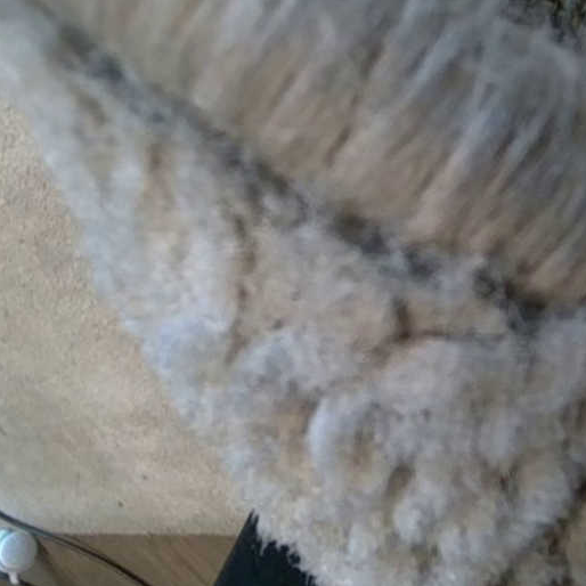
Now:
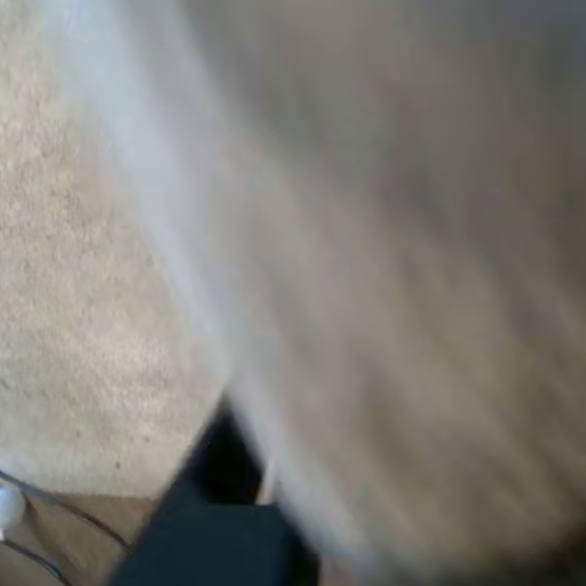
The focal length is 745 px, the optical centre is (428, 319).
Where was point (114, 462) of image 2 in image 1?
[116, 501]
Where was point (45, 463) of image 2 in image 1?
[49, 506]
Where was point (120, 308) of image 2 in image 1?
[102, 350]
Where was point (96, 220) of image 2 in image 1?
[67, 265]
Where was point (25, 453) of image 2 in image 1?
[29, 497]
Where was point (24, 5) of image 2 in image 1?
out of view
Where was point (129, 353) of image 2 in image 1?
[116, 394]
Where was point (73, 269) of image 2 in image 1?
[51, 314]
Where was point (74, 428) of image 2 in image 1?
[73, 469]
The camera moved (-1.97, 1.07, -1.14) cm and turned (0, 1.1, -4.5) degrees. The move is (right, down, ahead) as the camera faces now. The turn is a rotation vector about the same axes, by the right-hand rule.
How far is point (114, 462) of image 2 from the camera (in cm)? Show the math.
Match in image 1: (116, 501)
Lens distortion: small
With the camera's turn undone = (116, 501) rotated by (0, -1.1, 4.5) degrees = (86, 477)
Parallax in x = 86 − 114 = -28 px
Pixels from centre = 86 − 428 = -342 px
Depth = (focal length × move right − pixels from centre × move ahead) ÷ parallax = (745 × (-1.97) − (-342) × (-1.14)) ÷ (-28) = (-1467.65 − 389.88) ÷ (-28) = -1857.53 ÷ (-28) = 66.3 cm
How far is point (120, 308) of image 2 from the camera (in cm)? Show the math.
Match in image 1: (102, 350)
Lens distortion: small
With the camera's turn undone = (102, 350) rotated by (0, -1.1, 4.5) degrees = (83, 324)
Parallax in x = 83 − 120 = -37 px
Pixels from centre = 83 − 428 = -345 px
Depth = (focal length × move right − pixels from centre × move ahead) ÷ parallax = (745 × (-1.97) − (-345) × (-1.14)) ÷ (-37) = (-1467.65 − 393.3) ÷ (-37) = -1860.95 ÷ (-37) = 50.3 cm
